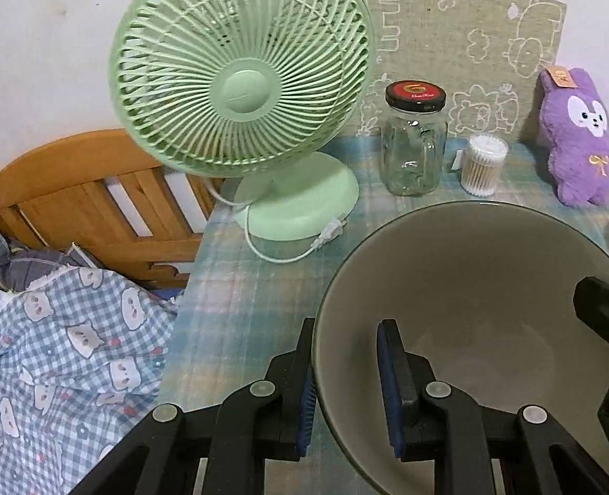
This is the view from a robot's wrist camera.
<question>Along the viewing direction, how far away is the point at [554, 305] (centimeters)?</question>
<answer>The camera is 11.0 cm from the point at [554, 305].</answer>
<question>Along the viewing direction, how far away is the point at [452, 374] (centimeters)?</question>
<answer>The camera is 13.3 cm from the point at [452, 374].</answer>
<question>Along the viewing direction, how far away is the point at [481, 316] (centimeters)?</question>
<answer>The camera is 13.1 cm from the point at [481, 316].</answer>
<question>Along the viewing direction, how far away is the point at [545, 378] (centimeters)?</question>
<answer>The camera is 10.9 cm from the point at [545, 378].</answer>
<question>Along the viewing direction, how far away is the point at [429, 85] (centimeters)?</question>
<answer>The camera is 33.0 cm from the point at [429, 85].</answer>
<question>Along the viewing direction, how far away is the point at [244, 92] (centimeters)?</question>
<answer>The camera is 20.4 cm from the point at [244, 92].</answer>
